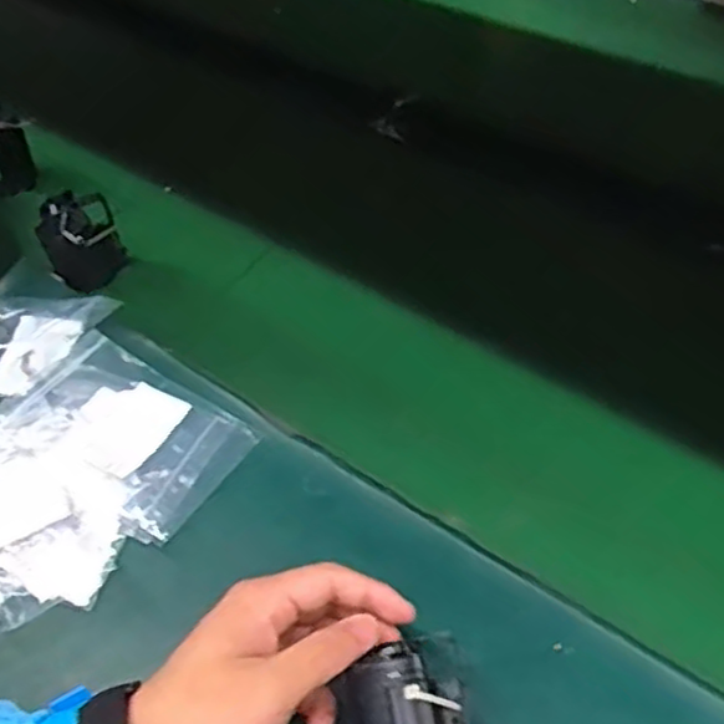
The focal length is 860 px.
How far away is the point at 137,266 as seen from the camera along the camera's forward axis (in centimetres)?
66.8

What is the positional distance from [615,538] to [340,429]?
0.184 metres

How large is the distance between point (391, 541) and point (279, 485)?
0.075 m

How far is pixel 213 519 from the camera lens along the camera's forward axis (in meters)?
0.513

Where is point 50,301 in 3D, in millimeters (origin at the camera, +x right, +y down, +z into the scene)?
(-229, -44, 626)

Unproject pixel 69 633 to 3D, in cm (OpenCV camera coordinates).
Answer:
(-16.3, 15.1, 47.2)

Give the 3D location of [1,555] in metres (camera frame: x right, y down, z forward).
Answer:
(-0.211, 0.113, 0.498)

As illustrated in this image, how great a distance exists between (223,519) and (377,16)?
105.3 cm

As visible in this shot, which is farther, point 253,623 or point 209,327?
point 209,327

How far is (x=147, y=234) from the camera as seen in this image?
0.661m

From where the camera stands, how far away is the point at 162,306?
63.2 centimetres

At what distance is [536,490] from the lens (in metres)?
0.538

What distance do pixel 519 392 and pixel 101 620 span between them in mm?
296

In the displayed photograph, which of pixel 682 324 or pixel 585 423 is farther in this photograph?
pixel 682 324

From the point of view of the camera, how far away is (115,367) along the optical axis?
584 mm

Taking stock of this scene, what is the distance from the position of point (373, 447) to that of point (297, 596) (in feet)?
0.545

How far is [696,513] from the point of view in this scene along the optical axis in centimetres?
50.4

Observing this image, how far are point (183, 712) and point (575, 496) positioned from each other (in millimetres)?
272

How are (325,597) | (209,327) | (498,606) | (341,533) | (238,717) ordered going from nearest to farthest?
(238,717) → (325,597) → (498,606) → (341,533) → (209,327)

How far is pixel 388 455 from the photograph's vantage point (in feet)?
1.838

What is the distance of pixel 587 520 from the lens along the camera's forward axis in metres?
0.519

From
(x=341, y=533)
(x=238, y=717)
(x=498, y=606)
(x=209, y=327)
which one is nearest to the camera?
(x=238, y=717)

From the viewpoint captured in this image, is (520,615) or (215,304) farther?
(215,304)
